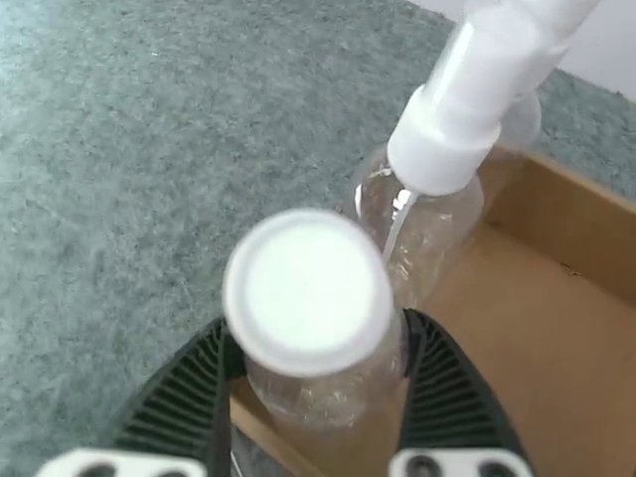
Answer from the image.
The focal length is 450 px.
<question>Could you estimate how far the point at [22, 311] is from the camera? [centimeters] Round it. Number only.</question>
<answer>22</answer>
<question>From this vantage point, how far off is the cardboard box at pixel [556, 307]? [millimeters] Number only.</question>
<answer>240</answer>
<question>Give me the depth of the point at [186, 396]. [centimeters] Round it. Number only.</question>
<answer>9</answer>
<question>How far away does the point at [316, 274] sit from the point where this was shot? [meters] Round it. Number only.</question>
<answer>0.09</answer>
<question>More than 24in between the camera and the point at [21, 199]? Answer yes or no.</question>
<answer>no</answer>
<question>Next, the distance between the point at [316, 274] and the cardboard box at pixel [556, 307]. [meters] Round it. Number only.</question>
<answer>0.20</answer>
